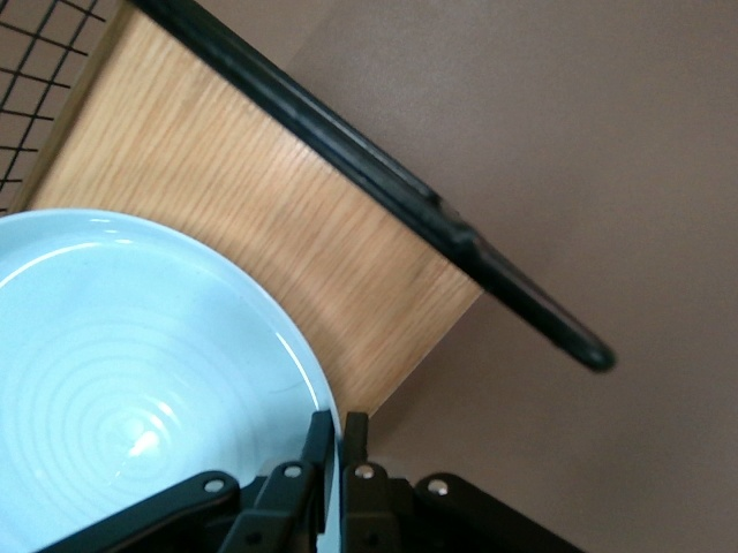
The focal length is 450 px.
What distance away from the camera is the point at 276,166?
14.8cm

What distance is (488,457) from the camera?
1.119 feet

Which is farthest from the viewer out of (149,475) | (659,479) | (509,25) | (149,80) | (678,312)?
(659,479)

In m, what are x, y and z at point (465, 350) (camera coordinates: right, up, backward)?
(0.068, -0.053, -0.324)

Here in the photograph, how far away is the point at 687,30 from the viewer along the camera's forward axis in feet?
0.868

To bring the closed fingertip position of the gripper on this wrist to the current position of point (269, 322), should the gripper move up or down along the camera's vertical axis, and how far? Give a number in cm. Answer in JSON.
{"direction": "up", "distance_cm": 4.4}

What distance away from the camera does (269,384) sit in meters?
0.164

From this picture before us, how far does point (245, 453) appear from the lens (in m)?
0.170

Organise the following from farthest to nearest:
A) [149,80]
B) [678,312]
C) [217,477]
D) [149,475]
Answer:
1. [678,312]
2. [149,475]
3. [149,80]
4. [217,477]

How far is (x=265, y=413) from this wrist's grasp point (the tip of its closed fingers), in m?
0.030

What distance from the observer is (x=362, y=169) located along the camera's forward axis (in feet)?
0.431

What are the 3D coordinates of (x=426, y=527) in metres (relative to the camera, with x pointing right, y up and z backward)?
(0.013, -0.060, -0.107)

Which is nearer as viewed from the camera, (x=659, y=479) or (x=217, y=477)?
(x=217, y=477)

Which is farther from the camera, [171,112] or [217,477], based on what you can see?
[171,112]

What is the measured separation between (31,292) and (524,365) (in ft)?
0.950

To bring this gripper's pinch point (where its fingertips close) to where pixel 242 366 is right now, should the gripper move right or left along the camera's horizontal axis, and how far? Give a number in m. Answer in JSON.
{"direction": "left", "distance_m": 0.037}

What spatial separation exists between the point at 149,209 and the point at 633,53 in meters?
0.288

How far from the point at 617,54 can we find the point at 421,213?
0.742 ft

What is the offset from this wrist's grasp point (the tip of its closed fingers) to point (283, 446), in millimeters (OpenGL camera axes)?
(-23, -4, -3)

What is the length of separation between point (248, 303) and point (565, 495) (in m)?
0.310

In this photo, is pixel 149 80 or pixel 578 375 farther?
pixel 578 375

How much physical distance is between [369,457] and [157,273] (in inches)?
10.02

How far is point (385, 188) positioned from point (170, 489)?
9.8 centimetres

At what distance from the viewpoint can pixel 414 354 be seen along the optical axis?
0.158 m

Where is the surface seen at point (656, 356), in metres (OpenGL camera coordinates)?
(0.199, -0.055, -0.309)

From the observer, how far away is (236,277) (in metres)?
0.155

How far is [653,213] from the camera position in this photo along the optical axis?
0.949 ft
